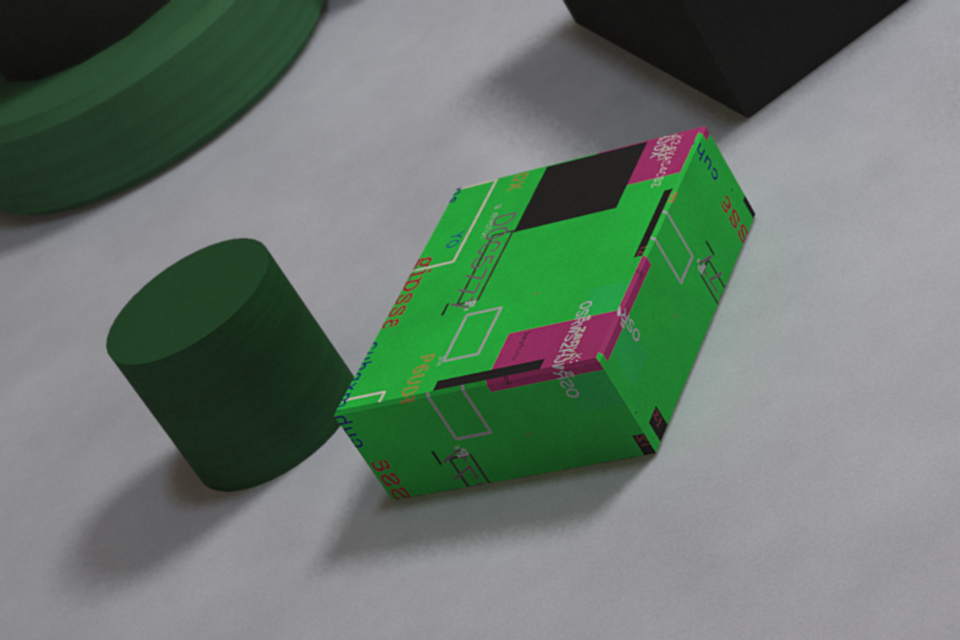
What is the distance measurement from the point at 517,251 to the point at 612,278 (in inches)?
1.51

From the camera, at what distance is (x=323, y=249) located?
767mm

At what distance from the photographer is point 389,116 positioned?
2.668 feet

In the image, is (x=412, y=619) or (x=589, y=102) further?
(x=589, y=102)

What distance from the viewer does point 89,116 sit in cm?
85.1

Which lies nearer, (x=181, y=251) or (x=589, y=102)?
(x=589, y=102)

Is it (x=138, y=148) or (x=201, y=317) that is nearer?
(x=201, y=317)

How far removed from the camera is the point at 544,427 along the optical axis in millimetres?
611

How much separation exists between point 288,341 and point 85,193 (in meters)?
0.21

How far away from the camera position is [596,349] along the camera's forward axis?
59.6 centimetres

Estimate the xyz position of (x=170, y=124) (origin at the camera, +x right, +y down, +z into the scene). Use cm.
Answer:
(-9.5, -6.0, 85.6)

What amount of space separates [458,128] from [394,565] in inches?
7.62

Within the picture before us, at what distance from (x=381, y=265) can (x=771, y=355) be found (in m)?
0.16

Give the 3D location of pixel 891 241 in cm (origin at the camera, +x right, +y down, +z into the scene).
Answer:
(9.2, -1.8, 62.5)

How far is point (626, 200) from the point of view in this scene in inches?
25.21

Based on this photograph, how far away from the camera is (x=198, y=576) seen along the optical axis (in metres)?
0.66

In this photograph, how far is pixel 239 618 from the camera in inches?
25.17
